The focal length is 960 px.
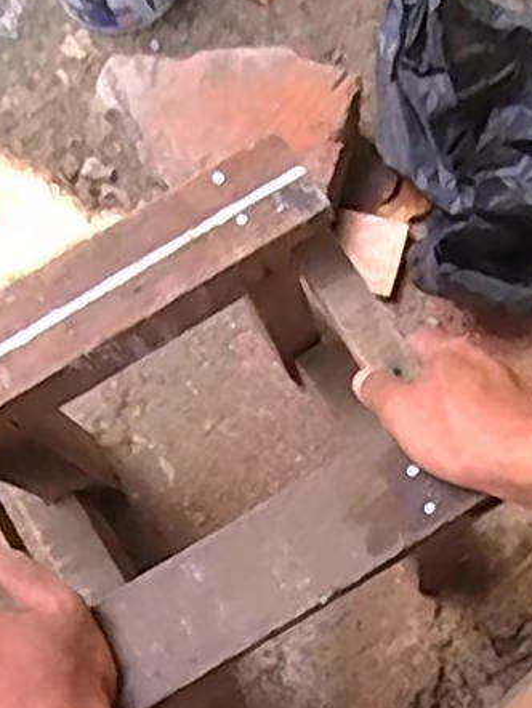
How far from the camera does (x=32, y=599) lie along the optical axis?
1.541 feet

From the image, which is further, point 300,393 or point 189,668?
point 300,393

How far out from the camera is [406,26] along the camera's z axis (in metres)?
0.704

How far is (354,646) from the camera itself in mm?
694

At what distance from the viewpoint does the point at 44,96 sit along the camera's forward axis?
0.883 metres

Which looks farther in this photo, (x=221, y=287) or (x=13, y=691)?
(x=221, y=287)

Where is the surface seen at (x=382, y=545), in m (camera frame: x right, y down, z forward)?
(0.059, 0.097, 0.478)

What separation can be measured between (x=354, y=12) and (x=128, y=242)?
416 millimetres

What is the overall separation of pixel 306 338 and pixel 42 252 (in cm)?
28.0

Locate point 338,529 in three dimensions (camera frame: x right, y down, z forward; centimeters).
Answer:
(3.7, 9.0, 48.3)

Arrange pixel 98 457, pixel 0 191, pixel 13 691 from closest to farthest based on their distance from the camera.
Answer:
pixel 13 691 < pixel 98 457 < pixel 0 191

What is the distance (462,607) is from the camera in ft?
2.277

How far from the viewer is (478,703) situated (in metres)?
0.691

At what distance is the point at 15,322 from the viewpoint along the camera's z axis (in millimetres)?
542

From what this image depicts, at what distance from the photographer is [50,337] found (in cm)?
53.6

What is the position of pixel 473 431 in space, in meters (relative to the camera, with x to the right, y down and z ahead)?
(0.099, 0.037, 0.451)

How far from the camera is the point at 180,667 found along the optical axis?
476 millimetres

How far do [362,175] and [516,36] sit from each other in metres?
0.156

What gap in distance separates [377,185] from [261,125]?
0.110 meters

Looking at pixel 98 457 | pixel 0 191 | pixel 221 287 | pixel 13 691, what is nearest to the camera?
pixel 13 691

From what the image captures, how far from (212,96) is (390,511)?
0.408 m

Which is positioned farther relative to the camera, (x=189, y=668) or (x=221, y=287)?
(x=221, y=287)

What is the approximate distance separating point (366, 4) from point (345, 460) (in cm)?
51.2
